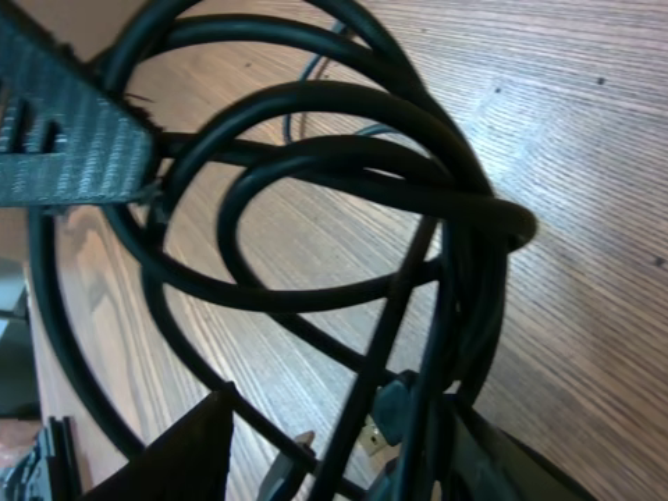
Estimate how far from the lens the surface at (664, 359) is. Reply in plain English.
In camera coordinates, the surface at (664, 359) has a depth of 15.1 cm.
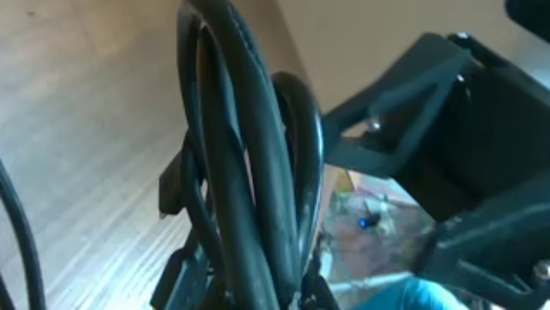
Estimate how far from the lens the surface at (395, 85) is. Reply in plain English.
In camera coordinates, the surface at (395, 85) has a depth of 20.1 cm.
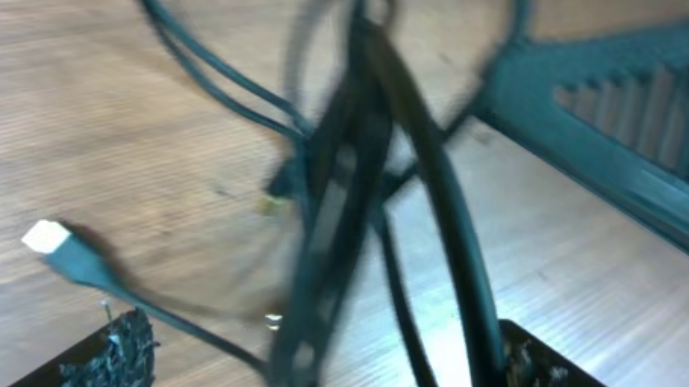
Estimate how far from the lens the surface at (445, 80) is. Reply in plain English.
In camera coordinates, the surface at (445, 80) has a depth of 37.0 cm.
